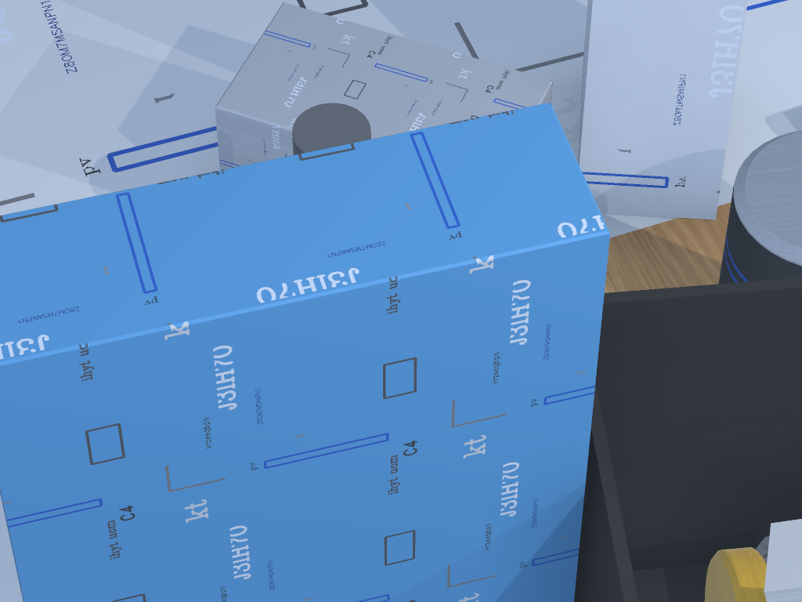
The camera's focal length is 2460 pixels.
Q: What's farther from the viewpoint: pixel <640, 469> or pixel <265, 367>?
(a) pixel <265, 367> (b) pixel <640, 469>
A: b
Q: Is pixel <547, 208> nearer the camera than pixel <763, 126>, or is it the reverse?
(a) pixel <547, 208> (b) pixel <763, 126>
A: a
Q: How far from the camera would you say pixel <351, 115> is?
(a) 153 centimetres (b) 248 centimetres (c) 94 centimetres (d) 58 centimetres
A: c
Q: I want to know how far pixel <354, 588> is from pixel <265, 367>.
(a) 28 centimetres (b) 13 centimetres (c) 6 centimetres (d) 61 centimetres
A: b
